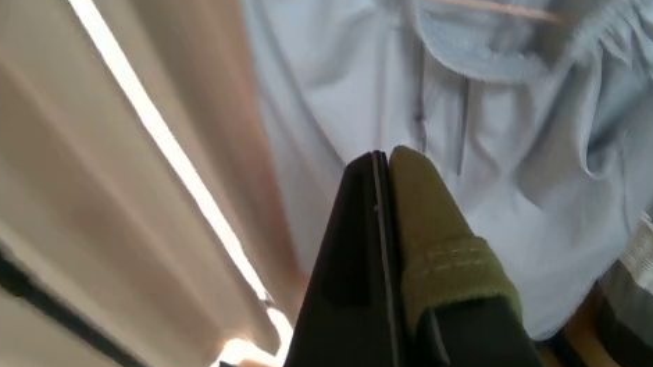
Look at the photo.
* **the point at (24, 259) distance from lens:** 63.5 cm
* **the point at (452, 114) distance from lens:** 45.9 cm
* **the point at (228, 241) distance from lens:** 78.0 cm
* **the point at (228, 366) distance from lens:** 115.7 cm
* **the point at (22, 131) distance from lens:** 57.6 cm
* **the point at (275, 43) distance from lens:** 49.1 cm
